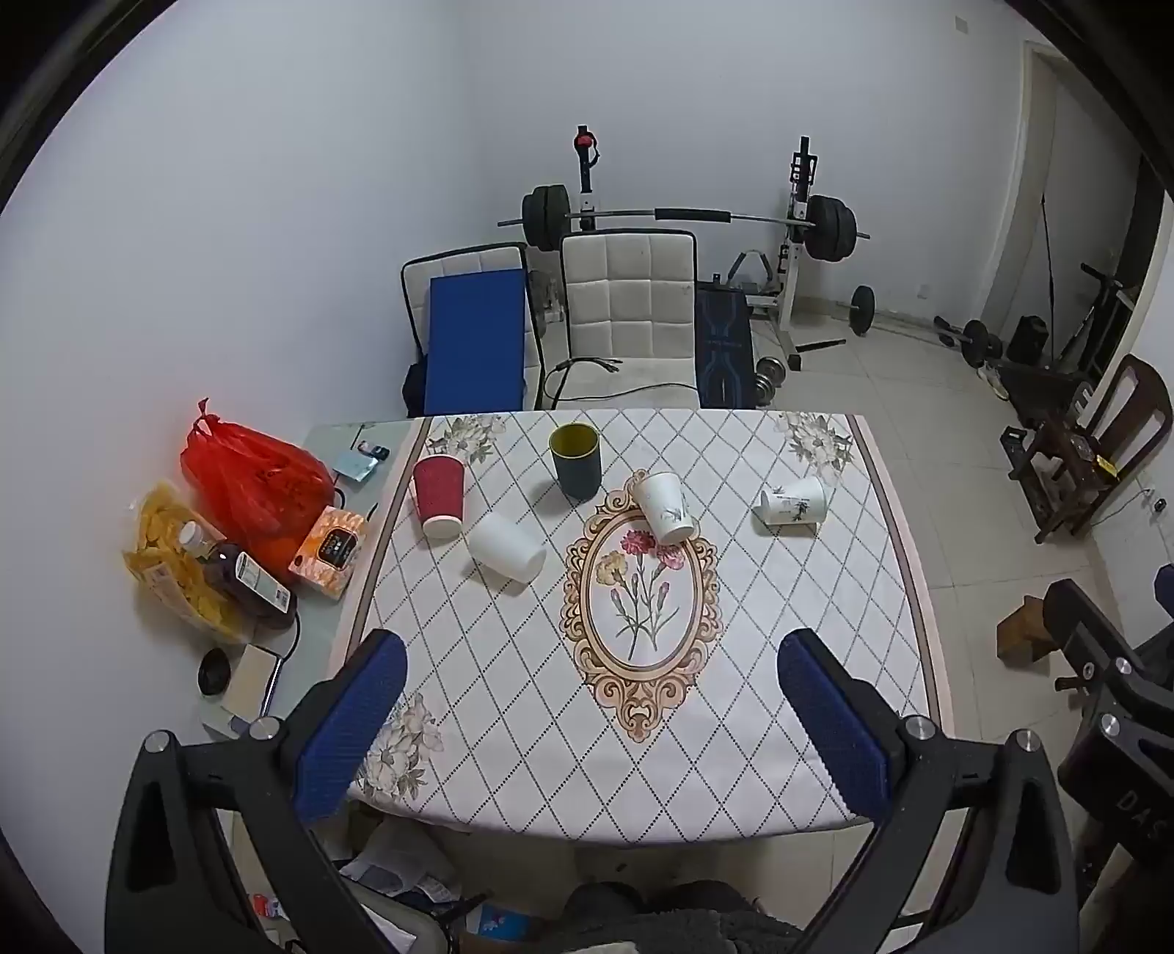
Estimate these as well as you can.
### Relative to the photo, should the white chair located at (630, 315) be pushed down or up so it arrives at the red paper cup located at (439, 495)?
Down

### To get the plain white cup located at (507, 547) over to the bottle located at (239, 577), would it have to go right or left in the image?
Left

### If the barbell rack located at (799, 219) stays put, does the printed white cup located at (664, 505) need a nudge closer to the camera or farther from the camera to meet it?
Farther

